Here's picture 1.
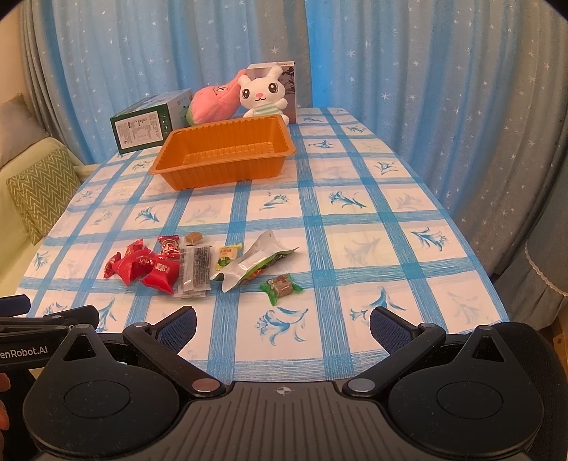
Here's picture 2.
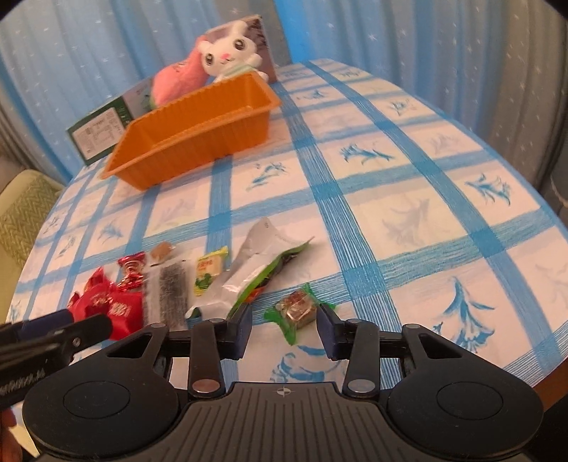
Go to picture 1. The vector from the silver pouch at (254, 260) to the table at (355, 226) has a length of 162mm.
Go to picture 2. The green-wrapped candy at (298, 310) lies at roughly 174mm from the camera.
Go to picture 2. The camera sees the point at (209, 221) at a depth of 277mm.
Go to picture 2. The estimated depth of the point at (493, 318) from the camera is 141mm.
